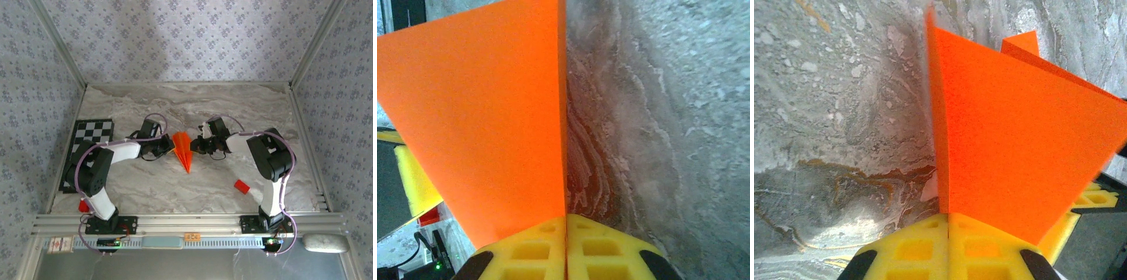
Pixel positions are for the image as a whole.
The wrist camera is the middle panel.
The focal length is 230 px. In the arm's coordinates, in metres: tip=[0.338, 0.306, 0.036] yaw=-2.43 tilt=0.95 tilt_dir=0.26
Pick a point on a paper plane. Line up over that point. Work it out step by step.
Paper plane: at (494, 116)
Going straight down, the gripper lands at: (596, 215)
Error right in the image ≈ -0.033 m
Error up in the image ≈ 0.046 m
Image right, in the arm's axes = (cos(yaw), sin(yaw)) = (cos(-2.43), sin(-2.43)) = (-0.757, -0.653)
Image up, in the arm's axes = (-sin(yaw), cos(yaw)) = (0.653, -0.757)
Move = error right · image right + error up · image up = -0.033 · (-0.757, -0.653) + 0.046 · (0.653, -0.757) = (0.055, -0.013) m
Target = tip + move = (0.338, 0.306) + (0.055, -0.013) = (0.393, 0.293) m
Length of the move = √(0.055² + (-0.013)²) = 0.057 m
Lined up before moving (within 0.02 m)? 0.057 ≥ 0.02, so no
